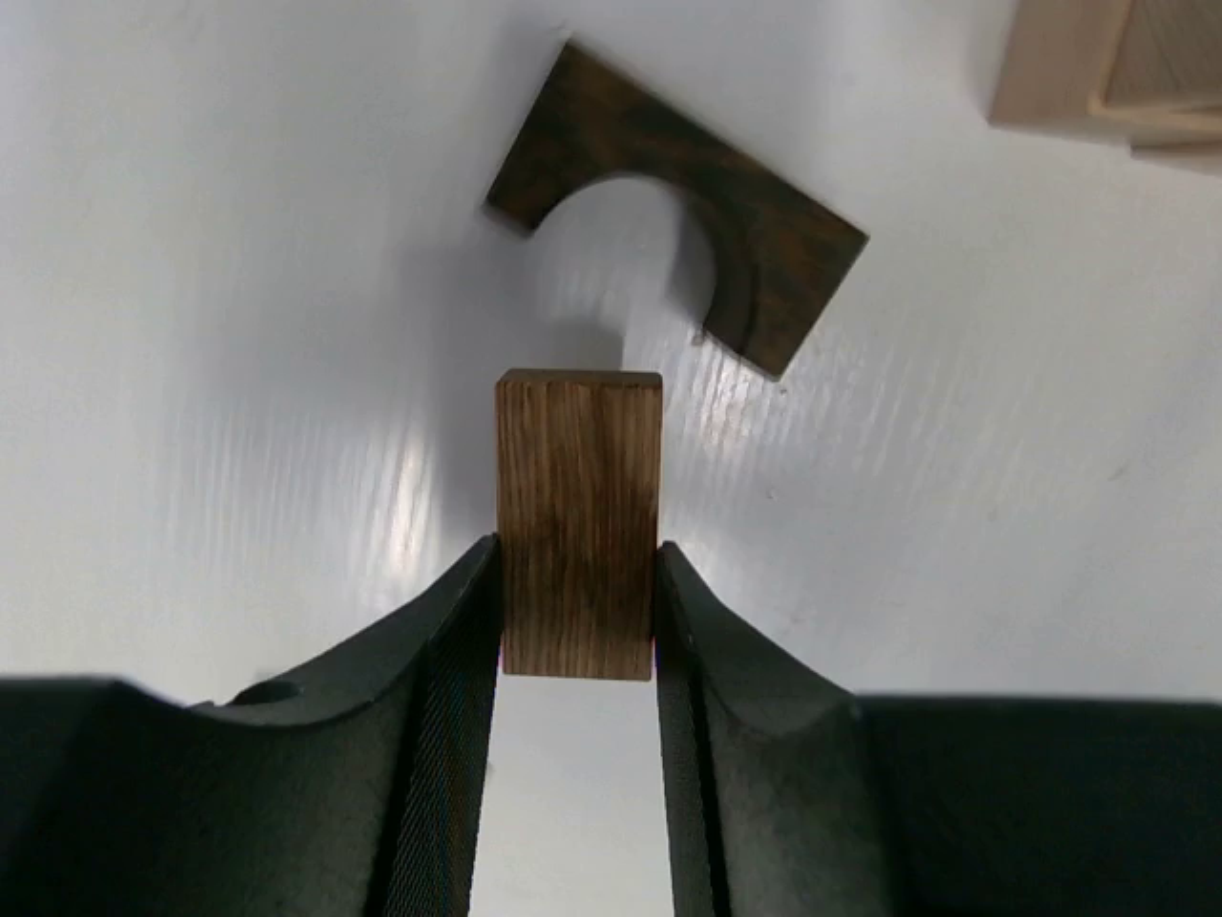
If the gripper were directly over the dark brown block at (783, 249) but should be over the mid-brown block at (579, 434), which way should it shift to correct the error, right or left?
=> left
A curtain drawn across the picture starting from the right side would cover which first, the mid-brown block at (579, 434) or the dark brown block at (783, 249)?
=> the dark brown block
